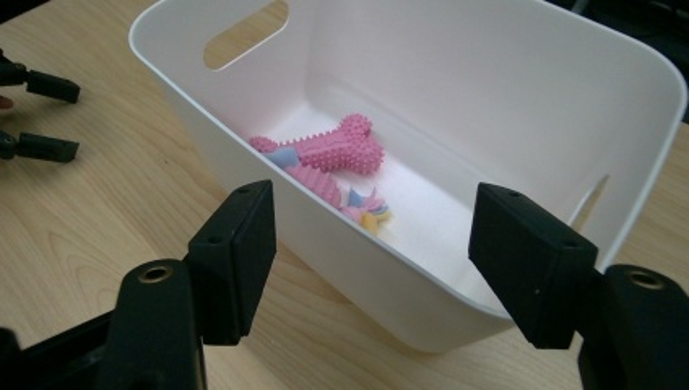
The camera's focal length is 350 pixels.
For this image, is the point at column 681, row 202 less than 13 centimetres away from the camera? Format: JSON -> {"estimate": false}
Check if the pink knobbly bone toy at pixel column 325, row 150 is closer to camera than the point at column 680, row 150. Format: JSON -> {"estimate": true}
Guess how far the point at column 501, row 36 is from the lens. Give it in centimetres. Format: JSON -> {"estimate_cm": 23.2}
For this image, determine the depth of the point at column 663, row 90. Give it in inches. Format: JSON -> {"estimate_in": 7.1}
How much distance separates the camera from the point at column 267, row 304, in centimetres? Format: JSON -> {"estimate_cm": 26.4}
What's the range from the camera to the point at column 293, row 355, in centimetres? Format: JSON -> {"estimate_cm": 24.6}
